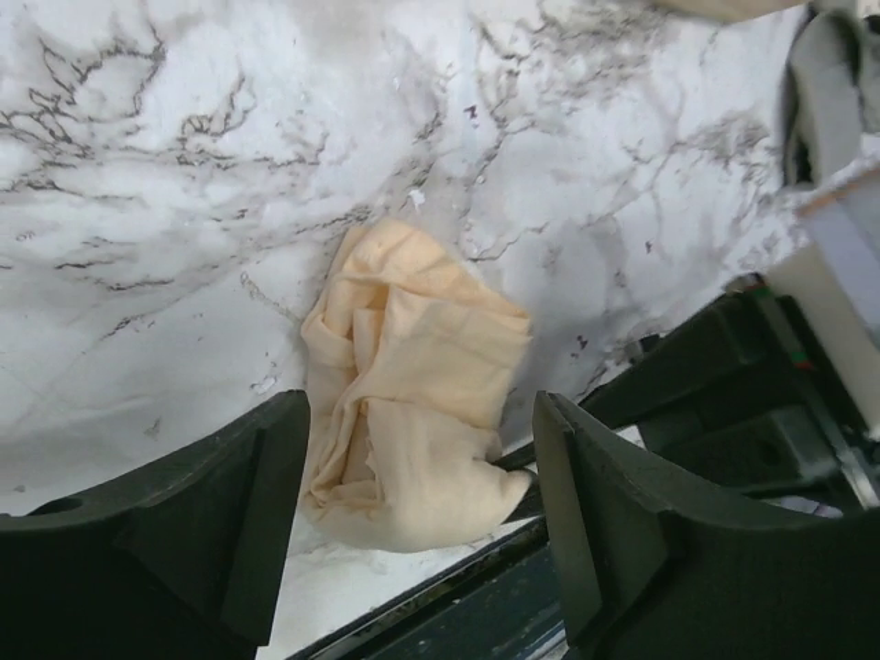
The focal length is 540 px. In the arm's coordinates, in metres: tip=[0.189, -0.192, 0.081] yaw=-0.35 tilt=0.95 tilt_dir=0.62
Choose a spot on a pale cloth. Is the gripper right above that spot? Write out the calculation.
Pale cloth: pixel (417, 349)
Where the gripper would land: (317, 368)
Offset right in the picture ≈ 0.028 m
Offset up in the picture ≈ 0.007 m
Picture right, in the arm's axes = (cos(yaw), sin(yaw)) = (cos(-0.35), sin(-0.35)) = (0.939, -0.343)
Picture up, in the arm's axes = (-sin(yaw), cos(yaw)) = (0.343, 0.939)
Move = offset right × picture right + offset up × picture up = 0.028 × (0.939, -0.343) + 0.007 × (0.343, 0.939) = (0.029, -0.003) m
Goal = tip + move = (0.189, -0.192) + (0.029, -0.003) = (0.218, -0.195) m
Distance to move = √(0.029² + (-0.003)²) = 0.029 m
Lined up (within 0.02 m)? 0.029 ≥ 0.02, so no
